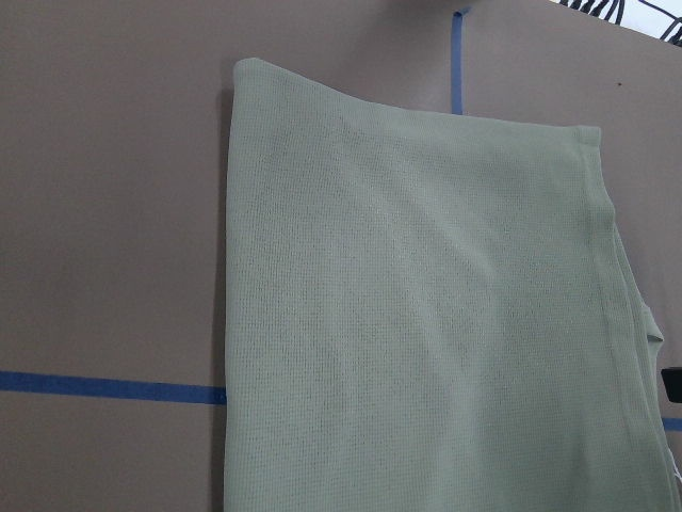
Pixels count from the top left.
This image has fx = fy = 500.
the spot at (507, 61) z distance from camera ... 45.2cm.
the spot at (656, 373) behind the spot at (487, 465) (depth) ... 7.3cm.
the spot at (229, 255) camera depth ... 31.7cm.
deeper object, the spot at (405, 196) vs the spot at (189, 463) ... The spot at (405, 196).
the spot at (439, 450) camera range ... 32.3cm.
